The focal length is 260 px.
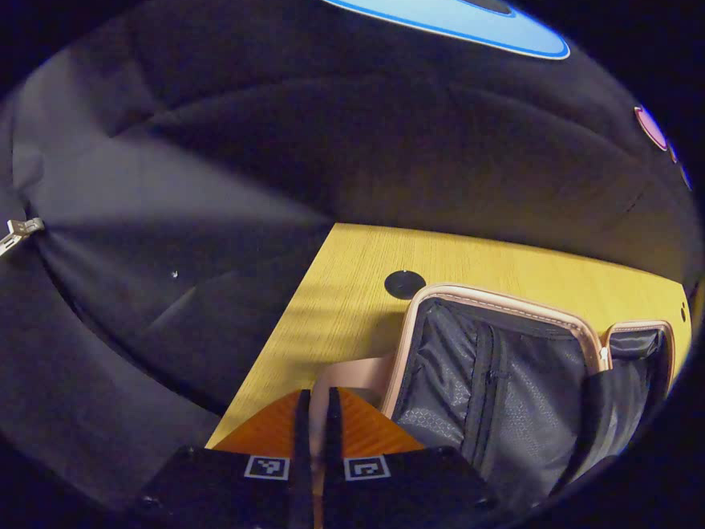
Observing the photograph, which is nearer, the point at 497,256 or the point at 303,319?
the point at 303,319

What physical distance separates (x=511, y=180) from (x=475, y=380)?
26.8 centimetres

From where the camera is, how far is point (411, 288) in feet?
1.12

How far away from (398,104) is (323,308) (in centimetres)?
28.6

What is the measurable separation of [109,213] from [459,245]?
1.865 ft

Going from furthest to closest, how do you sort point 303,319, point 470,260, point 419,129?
1. point 470,260
2. point 303,319
3. point 419,129

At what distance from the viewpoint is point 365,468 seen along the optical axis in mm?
61

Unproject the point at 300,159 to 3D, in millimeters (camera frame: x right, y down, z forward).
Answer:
(-67, -163, 317)

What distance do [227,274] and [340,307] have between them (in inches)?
9.88

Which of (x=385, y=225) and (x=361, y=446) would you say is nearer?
(x=361, y=446)

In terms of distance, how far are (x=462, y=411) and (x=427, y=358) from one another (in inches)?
2.64

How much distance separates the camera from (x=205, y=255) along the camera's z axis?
1.293ft

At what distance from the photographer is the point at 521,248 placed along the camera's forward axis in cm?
39.5

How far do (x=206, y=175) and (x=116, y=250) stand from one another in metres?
0.20

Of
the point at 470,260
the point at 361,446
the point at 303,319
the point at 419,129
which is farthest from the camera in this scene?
the point at 470,260

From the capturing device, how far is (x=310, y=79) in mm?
201

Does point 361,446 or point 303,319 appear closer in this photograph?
point 361,446

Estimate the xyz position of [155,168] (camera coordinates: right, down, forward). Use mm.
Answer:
(-288, -171, 278)

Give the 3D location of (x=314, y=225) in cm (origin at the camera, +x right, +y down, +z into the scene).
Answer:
(-6.8, -7.9, 45.0)

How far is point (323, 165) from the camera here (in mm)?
325

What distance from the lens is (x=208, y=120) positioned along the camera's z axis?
0.25 m

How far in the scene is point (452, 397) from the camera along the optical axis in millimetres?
184

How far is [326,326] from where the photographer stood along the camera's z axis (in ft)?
0.96
